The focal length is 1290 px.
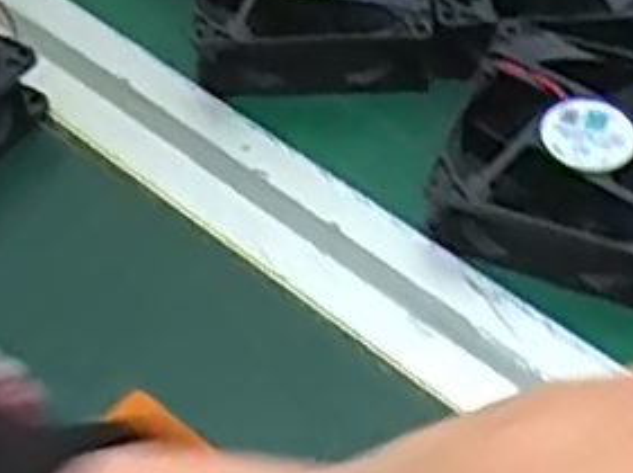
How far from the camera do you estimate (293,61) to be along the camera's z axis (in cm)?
42.9

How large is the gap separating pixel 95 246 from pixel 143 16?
112 mm

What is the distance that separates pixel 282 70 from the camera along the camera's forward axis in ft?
1.42

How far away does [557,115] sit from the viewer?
39.6 cm

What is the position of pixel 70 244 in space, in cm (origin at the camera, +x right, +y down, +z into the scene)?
(-8.9, 0.3, 47.2)

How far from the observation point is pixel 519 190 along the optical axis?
385 mm

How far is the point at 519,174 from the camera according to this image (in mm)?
384

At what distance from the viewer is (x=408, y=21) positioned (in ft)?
1.39

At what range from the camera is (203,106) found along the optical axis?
0.43 m

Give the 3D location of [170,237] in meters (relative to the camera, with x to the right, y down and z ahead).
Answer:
(-0.055, 0.000, 0.491)

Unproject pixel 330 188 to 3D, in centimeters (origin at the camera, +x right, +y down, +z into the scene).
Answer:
(0.4, -1.5, 39.9)

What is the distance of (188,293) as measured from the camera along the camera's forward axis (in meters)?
0.52

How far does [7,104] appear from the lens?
0.41 meters
